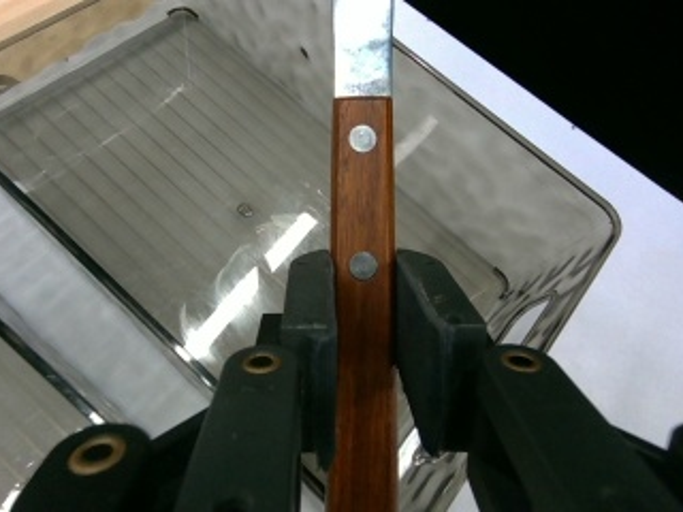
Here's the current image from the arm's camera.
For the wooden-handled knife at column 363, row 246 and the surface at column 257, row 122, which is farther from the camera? the surface at column 257, row 122
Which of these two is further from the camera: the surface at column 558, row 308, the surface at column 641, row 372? the surface at column 641, row 372
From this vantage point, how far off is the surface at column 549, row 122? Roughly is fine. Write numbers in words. thirty-one centimetres
